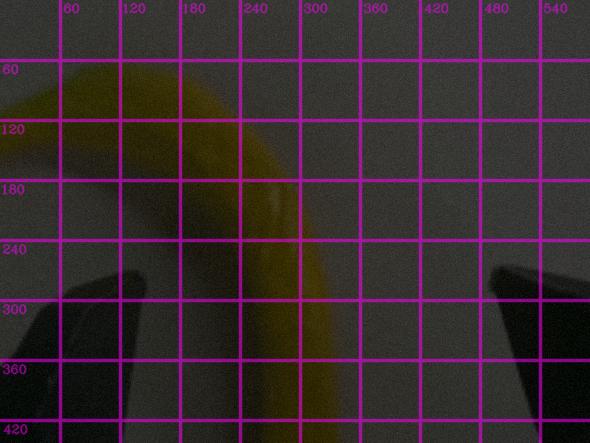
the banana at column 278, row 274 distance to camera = 13.2 centimetres.
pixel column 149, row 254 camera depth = 14.0 centimetres.
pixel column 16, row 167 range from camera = 14.2 centimetres.
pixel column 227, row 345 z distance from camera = 13.8 centimetres.
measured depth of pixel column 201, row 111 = 14.0 centimetres.
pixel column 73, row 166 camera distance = 14.4 centimetres.
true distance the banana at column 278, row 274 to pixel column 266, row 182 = 2.2 centimetres.
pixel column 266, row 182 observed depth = 13.6 centimetres.
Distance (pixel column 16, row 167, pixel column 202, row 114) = 5.2 centimetres.
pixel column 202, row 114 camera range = 14.0 centimetres.
